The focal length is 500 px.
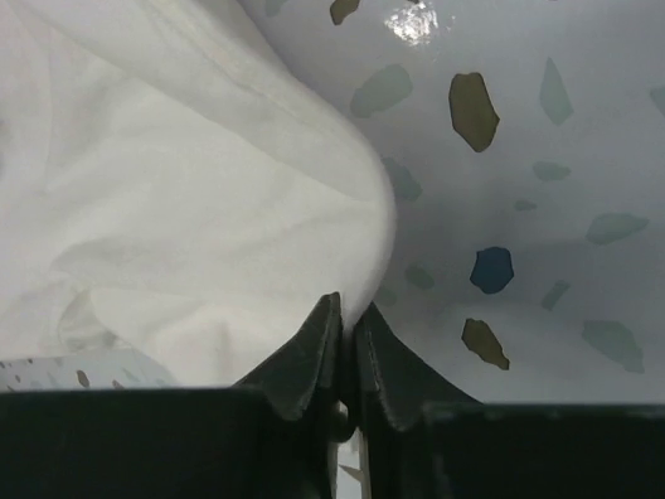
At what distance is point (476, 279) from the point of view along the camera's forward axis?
14.6cm

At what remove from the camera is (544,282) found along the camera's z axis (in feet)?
0.444

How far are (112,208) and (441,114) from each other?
0.158m

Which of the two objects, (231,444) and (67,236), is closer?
(231,444)

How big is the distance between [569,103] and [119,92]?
159 mm

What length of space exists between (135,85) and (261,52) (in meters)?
0.065

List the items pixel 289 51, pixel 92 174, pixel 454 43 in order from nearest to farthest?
pixel 454 43, pixel 289 51, pixel 92 174

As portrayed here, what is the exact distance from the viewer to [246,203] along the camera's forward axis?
0.592 feet

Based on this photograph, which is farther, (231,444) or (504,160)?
(504,160)

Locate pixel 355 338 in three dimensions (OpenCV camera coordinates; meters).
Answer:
(0.005, 0.020, 0.113)

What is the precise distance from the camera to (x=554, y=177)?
0.123m

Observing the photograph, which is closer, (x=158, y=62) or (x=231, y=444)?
(x=231, y=444)

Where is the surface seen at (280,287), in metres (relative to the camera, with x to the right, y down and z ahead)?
(-0.019, 0.014, 0.183)

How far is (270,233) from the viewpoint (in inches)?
7.01

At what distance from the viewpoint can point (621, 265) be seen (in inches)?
4.83

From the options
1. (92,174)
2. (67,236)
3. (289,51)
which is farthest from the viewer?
(67,236)

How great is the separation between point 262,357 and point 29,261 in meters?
0.168

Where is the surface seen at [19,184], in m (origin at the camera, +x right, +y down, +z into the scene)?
(-0.159, -0.033, 0.257)

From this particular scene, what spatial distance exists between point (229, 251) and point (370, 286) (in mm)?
69

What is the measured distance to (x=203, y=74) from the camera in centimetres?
15.2

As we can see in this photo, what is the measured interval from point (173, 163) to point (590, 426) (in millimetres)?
185

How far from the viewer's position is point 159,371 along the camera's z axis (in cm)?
26.6

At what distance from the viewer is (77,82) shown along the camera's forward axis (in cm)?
19.8
